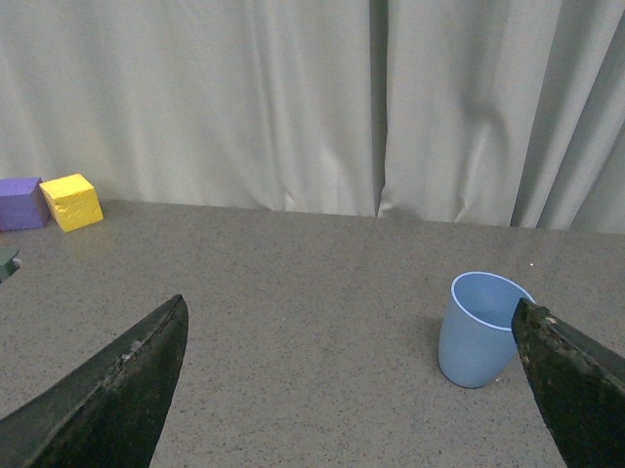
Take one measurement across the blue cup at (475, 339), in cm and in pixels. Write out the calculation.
Real size: about 11.8 cm
Edge pixels: (459, 386), (498, 275)
Apparent size = sqrt((498 - 459)^2 + (386 - 275)^2) = 118 px
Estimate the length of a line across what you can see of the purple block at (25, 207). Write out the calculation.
Real size: about 8.2 cm
Edge pixels: (25, 177), (25, 229)
Apparent size = 229 - 177 = 52 px
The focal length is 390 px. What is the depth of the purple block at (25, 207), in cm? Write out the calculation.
Depth = focal length * real size / apparent size = 390 * 8.2 / 52 = 61.5 cm
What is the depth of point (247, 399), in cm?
37.9
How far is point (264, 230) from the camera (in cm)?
64.6
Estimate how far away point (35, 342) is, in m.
0.42
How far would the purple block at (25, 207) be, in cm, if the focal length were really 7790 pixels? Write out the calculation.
Depth = focal length * real size / apparent size = 7790 * 8.2 / 52 = 1228.4 cm
